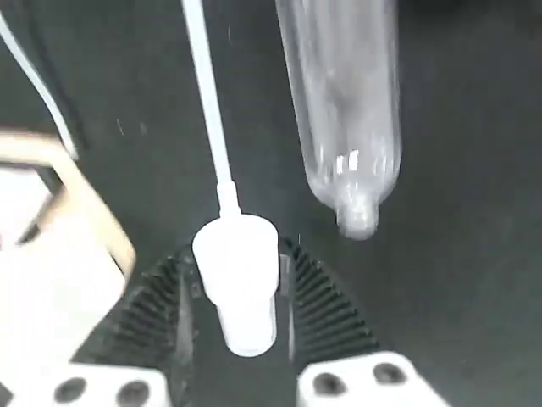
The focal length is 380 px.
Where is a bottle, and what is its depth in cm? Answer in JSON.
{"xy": [340, 42], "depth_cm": 17.1}
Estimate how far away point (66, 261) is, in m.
0.200
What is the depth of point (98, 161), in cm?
18.2
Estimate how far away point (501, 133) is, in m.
0.210
